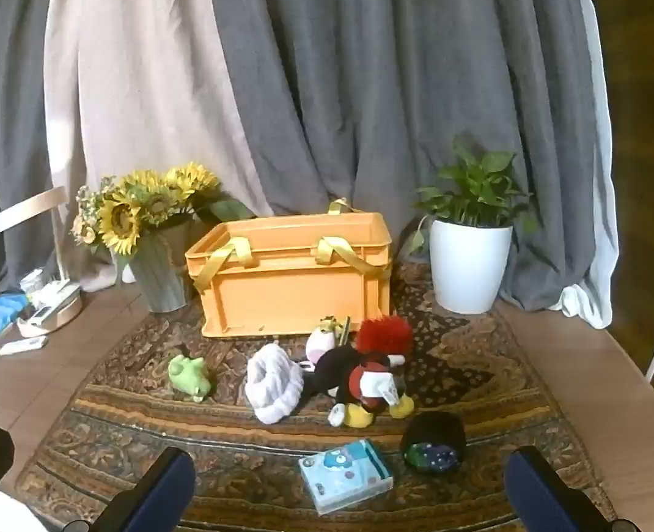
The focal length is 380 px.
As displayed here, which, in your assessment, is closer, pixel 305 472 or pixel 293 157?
pixel 305 472

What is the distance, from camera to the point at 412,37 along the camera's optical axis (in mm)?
626

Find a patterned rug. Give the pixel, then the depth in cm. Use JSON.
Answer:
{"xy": [235, 505], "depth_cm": 28.7}

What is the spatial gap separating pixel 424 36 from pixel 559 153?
1.089 ft

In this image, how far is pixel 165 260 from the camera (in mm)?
636

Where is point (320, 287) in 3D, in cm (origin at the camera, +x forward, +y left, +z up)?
(53.8, 0.9, -3.1)

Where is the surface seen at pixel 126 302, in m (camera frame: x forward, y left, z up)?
(0.750, 0.446, -0.063)

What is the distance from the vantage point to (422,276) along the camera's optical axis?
0.734 m

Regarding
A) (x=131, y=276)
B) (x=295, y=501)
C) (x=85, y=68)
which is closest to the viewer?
(x=295, y=501)

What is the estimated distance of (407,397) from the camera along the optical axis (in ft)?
1.242

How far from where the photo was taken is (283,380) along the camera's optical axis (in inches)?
15.17

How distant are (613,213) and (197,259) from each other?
2.195ft

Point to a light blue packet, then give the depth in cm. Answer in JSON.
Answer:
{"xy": [348, 474], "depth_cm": 28.6}

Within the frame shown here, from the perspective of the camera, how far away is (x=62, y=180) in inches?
29.84

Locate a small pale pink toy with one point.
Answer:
[323,340]

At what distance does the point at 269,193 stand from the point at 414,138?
13.09 inches

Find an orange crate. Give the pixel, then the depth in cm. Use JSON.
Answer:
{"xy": [296, 279], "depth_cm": 53.4}

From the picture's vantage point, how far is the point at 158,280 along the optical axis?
0.652 m

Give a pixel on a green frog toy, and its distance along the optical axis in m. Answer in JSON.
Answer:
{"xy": [190, 376], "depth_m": 0.422}

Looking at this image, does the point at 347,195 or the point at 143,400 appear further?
the point at 347,195

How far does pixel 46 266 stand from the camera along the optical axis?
2.853 feet

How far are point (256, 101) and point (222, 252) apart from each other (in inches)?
13.61

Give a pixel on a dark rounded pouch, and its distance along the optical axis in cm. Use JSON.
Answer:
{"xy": [433, 443], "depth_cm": 28.5}
